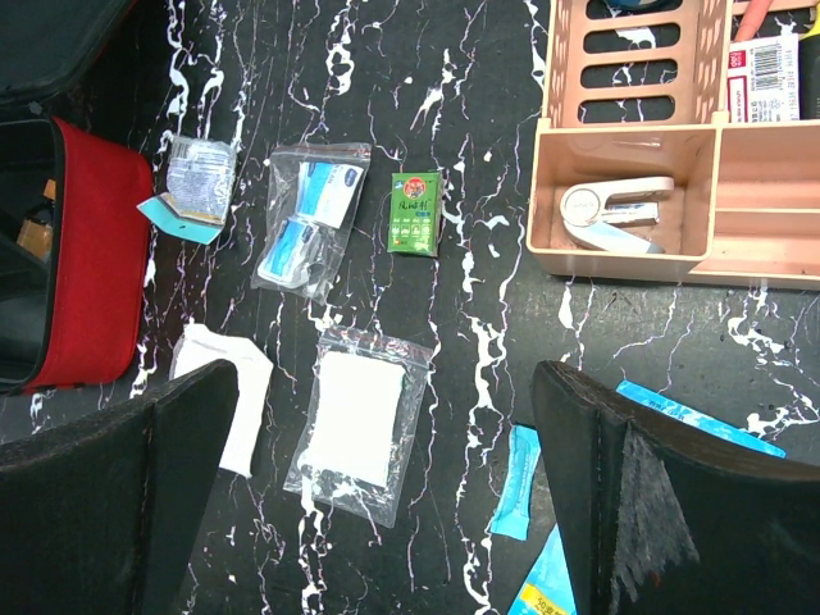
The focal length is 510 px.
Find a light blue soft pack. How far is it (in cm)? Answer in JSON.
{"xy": [510, 522], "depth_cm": 33.4}
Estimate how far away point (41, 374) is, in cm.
39.0
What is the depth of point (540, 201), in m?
0.280
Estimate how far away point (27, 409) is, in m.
0.511
